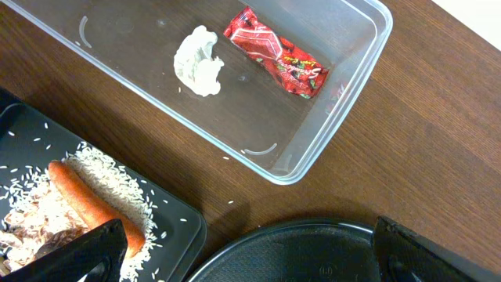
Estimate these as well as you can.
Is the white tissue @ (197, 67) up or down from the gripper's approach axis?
Up.
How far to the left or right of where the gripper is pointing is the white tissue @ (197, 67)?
Left: 57 mm.
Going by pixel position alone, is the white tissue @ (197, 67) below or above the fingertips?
Above.
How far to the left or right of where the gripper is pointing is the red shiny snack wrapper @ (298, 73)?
Right: 57 mm.
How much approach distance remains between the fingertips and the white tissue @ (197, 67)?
207 mm.
